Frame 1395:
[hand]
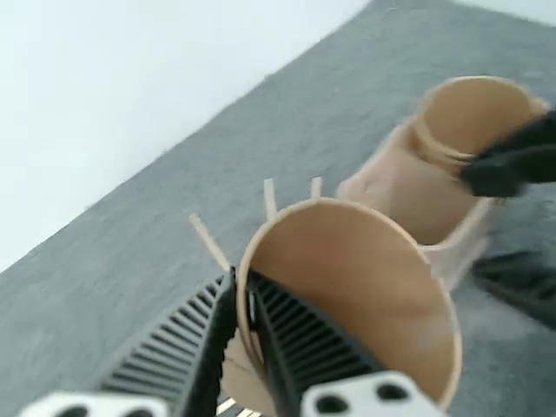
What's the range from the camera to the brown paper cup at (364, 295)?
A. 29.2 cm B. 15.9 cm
B.
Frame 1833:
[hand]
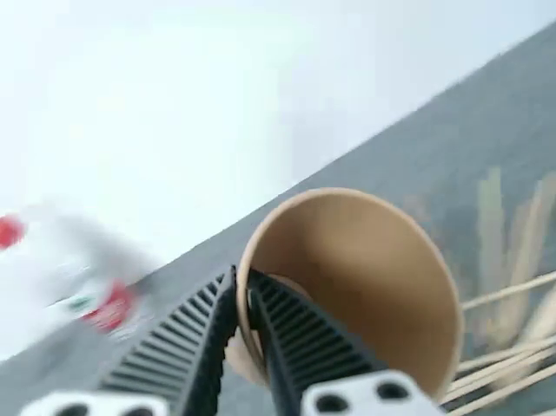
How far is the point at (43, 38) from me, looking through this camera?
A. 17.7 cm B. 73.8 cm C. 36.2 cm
C.
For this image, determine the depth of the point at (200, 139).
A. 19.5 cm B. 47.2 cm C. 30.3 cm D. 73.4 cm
B.
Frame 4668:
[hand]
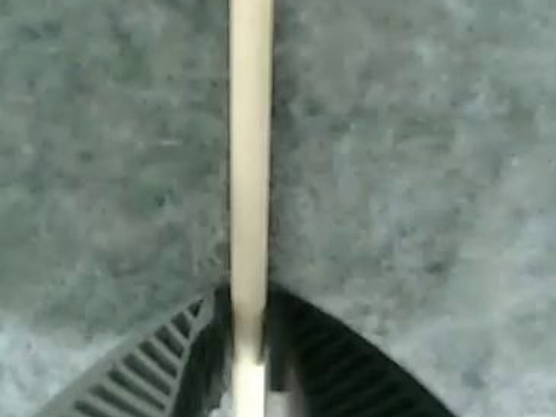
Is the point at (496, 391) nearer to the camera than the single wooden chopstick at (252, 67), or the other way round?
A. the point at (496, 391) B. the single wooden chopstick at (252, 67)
B.
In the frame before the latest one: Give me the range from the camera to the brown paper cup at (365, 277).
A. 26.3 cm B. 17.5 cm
B.
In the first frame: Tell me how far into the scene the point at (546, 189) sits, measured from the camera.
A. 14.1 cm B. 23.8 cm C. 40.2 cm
C.
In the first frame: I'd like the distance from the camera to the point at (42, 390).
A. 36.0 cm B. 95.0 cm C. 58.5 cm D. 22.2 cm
A.
